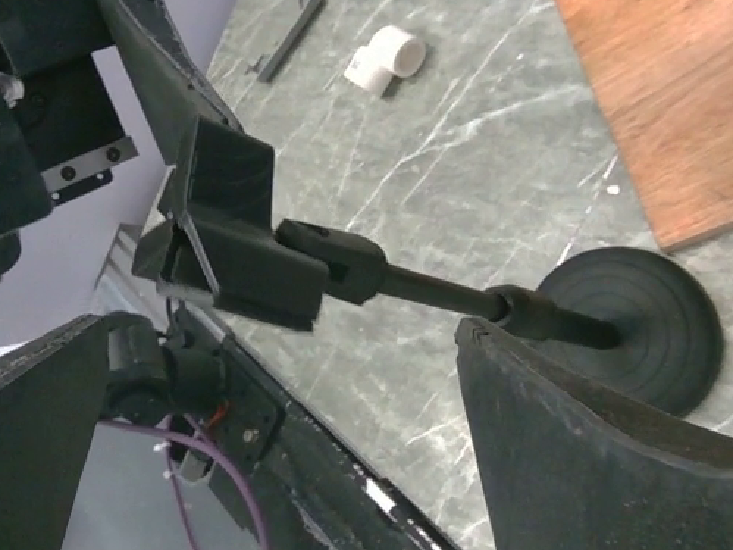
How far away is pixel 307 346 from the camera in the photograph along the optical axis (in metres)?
0.563

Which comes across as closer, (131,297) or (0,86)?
(0,86)

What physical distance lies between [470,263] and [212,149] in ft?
1.050

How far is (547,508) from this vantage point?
0.320ft

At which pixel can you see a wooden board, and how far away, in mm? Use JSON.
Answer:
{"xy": [726, 58], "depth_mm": 373}

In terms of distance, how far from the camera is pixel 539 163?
1.475ft

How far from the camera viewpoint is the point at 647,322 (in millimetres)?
375

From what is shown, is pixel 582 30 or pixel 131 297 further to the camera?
pixel 131 297

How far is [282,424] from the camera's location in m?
0.561

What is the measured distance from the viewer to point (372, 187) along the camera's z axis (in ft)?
1.790

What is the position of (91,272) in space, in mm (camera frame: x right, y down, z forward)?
(-363, -2, 810)

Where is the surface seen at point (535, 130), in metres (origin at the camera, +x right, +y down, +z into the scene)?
(0.117, -0.102, 0.456)

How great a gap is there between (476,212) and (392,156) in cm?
9.9

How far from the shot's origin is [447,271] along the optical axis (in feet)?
1.587

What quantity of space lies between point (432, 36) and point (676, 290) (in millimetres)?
285

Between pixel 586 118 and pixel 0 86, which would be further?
pixel 586 118

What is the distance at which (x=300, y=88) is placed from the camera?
0.627m

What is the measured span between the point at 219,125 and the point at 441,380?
325mm
